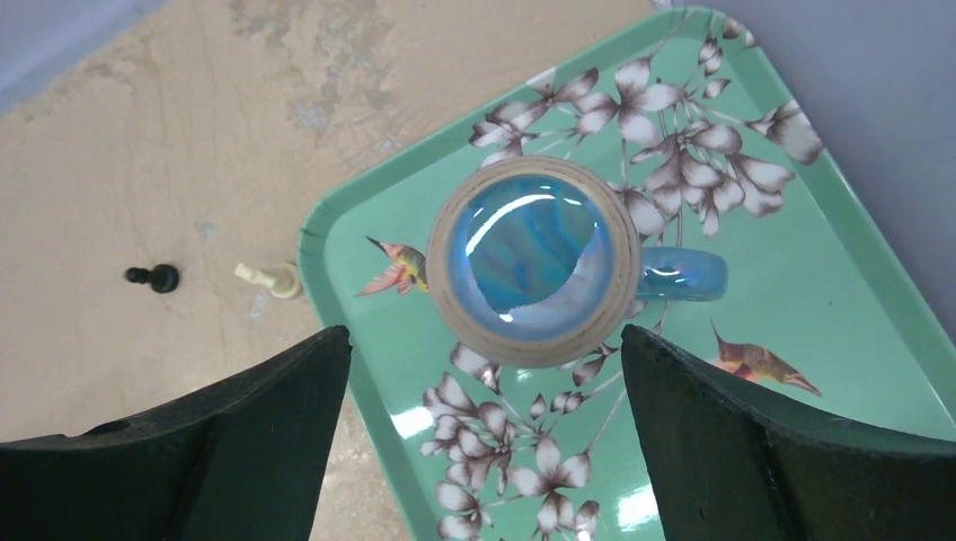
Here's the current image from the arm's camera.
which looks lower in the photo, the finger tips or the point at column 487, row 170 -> the finger tips
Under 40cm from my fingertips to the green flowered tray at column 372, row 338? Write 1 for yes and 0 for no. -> 1
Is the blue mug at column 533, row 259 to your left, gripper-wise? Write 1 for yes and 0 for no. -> 0
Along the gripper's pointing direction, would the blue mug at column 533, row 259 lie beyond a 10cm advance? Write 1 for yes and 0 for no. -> 0
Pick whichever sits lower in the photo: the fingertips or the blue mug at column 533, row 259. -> the fingertips
